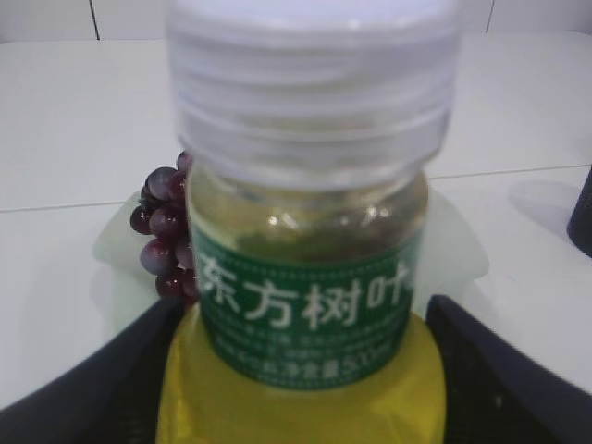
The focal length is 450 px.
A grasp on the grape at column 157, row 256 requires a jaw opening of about 18mm.
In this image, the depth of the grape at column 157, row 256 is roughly 233mm.
